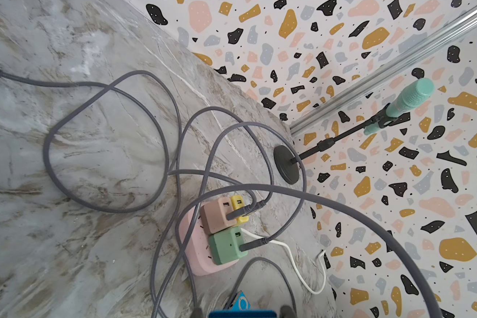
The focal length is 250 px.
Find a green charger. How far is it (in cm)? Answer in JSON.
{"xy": [227, 241], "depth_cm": 33.0}
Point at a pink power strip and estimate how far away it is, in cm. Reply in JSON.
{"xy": [203, 266], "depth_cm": 33.3}
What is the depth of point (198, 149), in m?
0.459
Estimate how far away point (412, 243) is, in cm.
62.0
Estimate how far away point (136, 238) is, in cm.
30.8
